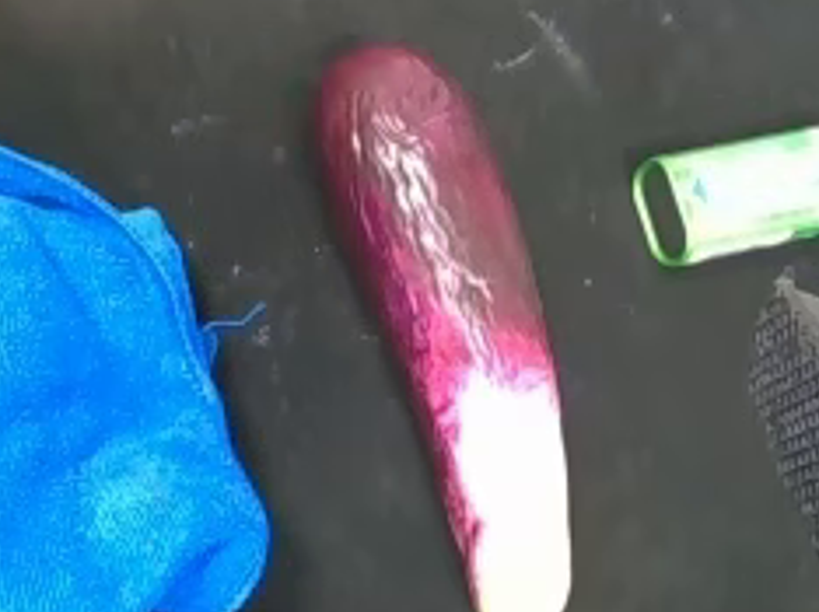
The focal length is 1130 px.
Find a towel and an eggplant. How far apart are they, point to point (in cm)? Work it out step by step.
Towel: pixel (15, 421), depth ≈ 24.3 cm
Eggplant: pixel (449, 312), depth ≈ 27.4 cm
Offset in the image plane ≈ 10.2 cm
Depth offset = 27.4 − 24.3 = 3.1 cm
Straight-line distance = √(offset in the image plane² + depth offset²) = √(10.2² + 3.1²) = 10.7 cm
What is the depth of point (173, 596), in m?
0.243
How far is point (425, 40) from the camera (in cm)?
32.9
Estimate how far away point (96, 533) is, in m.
0.234
